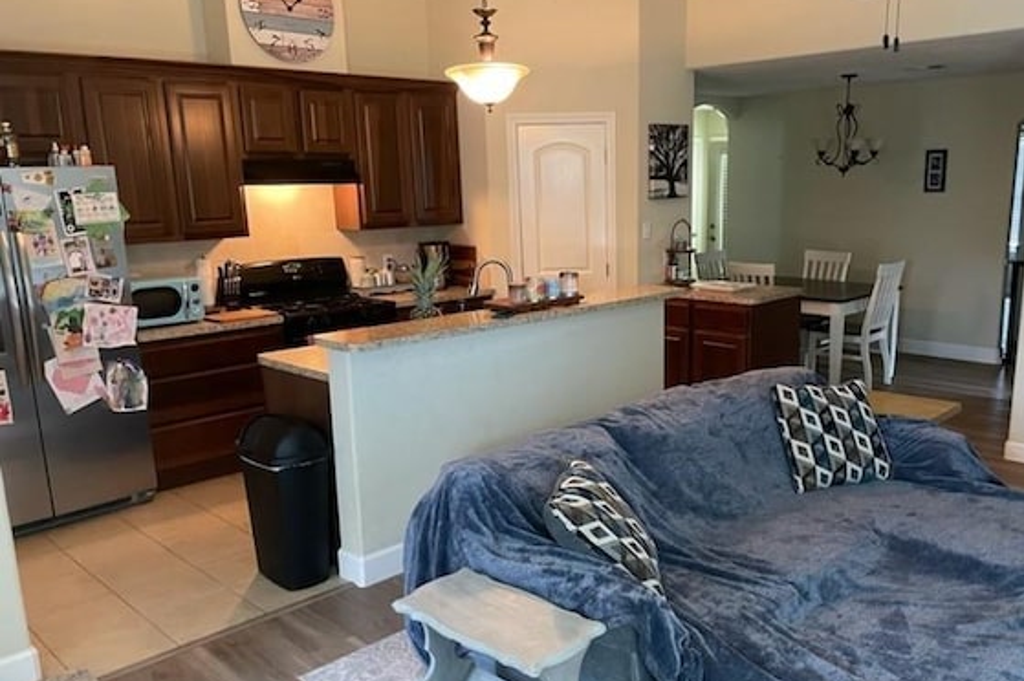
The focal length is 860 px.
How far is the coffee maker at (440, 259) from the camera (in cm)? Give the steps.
Endpoints: (437, 240), (437, 288)
Actual size ≈ 36.2 cm
Size in the image = 288 - 240 = 48 px
Distance = focal length × actual size / size in the image = 860 × 36.2 / 48 = 648.6 cm
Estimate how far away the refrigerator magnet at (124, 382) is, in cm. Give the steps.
Endpoints: (126, 358), (126, 412)
Actual size ≈ 27.1 cm
Size in the image = 412 - 358 = 54 px
Distance = focal length × actual size / size in the image = 860 × 27.1 / 54 = 431.6 cm
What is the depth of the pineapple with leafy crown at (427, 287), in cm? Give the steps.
Endpoints: (432, 256), (422, 318)
Actual size ≈ 31.0 cm
Size in the image = √((432 - 422)² + (318 - 256)²) = 63 px
Distance = focal length × actual size / size in the image = 860 × 31.0 / 63 = 423.2 cm
